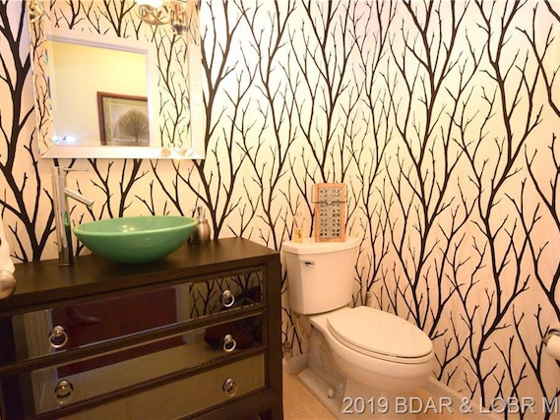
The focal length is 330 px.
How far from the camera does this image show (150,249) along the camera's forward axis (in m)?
1.08

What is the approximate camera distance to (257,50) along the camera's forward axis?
1594mm

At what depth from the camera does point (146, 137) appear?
1.40 metres

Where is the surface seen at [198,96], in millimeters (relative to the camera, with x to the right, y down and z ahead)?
(-364, -504, 1480)

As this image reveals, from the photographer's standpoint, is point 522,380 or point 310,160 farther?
point 310,160

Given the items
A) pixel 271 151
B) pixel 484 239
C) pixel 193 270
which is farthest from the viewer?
pixel 271 151

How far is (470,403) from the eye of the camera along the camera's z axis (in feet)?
4.91

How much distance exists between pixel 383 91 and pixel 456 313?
1157mm

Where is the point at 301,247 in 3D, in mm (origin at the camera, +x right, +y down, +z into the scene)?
(107, 185, 1644)

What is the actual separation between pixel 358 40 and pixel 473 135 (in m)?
0.86

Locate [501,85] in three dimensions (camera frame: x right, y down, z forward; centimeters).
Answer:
(85, -48, 127)

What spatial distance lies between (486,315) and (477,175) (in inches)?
23.3

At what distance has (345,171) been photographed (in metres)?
1.95

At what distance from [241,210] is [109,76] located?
799 millimetres

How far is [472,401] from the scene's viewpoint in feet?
4.89

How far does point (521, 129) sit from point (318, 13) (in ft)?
3.70

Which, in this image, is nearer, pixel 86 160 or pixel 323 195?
pixel 86 160

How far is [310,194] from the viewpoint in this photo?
185 centimetres

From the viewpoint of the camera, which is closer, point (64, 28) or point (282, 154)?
point (64, 28)

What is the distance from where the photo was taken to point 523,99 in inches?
48.0

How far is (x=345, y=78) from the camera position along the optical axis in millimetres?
1865

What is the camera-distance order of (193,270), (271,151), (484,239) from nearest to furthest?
1. (193,270)
2. (484,239)
3. (271,151)

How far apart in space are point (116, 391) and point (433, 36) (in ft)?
6.16
